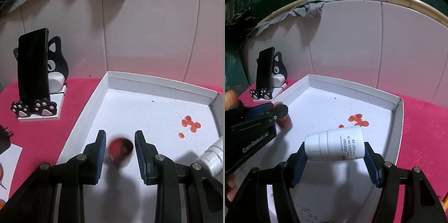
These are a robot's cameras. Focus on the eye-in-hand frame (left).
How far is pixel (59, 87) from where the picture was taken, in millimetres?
242 millimetres
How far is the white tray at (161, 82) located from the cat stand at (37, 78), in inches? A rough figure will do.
9 inches
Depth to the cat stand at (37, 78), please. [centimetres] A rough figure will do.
19 centimetres
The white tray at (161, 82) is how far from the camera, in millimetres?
222 millimetres
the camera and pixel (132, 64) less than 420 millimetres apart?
Yes
